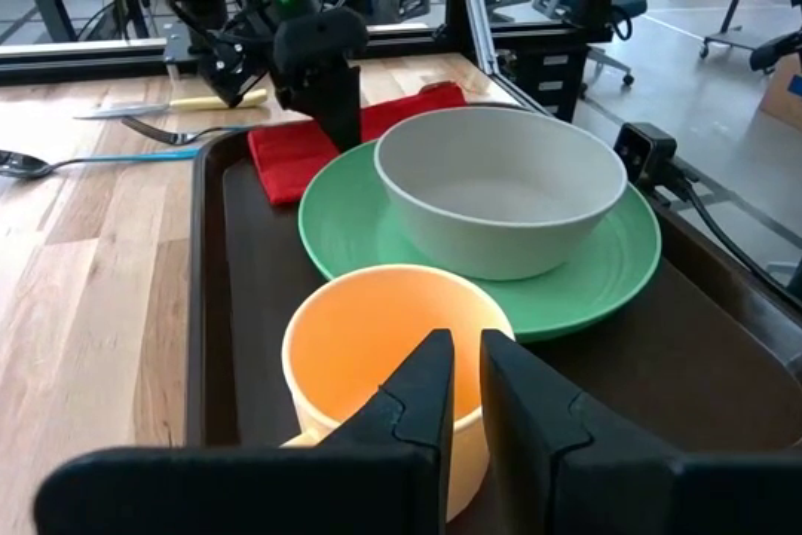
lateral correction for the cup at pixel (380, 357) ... left 33 millimeters
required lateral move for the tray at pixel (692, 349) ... right
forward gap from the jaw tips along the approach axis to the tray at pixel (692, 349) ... 171 millimeters
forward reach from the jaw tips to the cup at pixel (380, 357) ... 106 millimeters
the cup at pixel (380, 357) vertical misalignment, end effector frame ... down 62 millimeters
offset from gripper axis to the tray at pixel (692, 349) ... right 157 millimeters and down 94 millimeters
